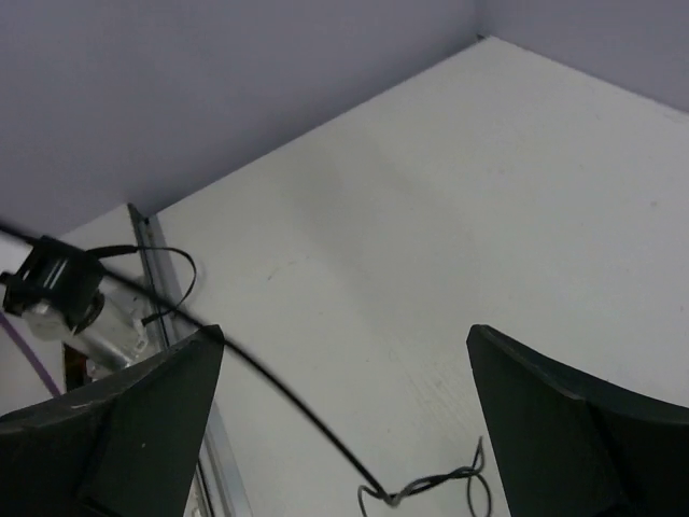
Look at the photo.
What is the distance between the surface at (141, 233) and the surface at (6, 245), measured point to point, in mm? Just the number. 280
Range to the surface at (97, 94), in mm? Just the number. 600
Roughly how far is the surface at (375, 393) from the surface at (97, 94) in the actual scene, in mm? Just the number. 566
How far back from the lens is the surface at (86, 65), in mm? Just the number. 573
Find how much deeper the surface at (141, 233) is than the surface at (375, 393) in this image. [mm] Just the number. 256
